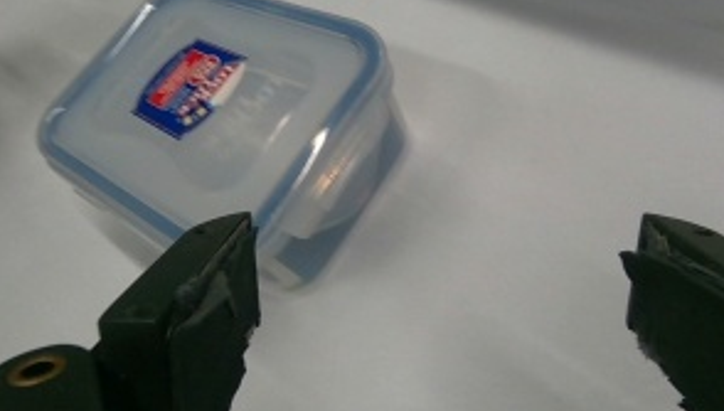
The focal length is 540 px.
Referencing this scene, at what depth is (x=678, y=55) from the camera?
186 millimetres

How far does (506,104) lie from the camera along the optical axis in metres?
0.204

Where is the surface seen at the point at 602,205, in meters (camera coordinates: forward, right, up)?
(0.172, 0.080, 0.000)

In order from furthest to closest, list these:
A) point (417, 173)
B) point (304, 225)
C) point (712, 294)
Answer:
point (417, 173) → point (304, 225) → point (712, 294)

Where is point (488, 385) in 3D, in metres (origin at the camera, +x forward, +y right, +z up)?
(0.160, 0.039, -0.055)

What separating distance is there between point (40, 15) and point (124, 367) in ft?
1.206

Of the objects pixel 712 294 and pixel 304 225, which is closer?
pixel 712 294

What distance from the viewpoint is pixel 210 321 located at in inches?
2.99

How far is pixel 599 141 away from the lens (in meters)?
0.183

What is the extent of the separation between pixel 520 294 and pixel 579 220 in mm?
32

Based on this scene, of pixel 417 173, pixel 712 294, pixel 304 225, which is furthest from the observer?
pixel 417 173

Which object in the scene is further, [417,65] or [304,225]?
[417,65]

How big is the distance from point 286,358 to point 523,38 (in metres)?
0.155

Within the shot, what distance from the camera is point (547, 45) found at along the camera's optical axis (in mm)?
209

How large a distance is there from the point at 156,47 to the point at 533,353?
17.3 cm

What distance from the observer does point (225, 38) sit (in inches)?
7.69

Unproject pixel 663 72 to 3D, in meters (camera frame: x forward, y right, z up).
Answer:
(0.185, 0.108, 0.048)

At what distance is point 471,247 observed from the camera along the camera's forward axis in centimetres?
18.2

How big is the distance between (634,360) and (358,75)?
0.117 metres

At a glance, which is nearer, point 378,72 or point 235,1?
point 378,72

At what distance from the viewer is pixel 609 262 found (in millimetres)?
163

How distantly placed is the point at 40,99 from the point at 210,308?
11.70 inches

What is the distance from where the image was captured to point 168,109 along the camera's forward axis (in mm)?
187
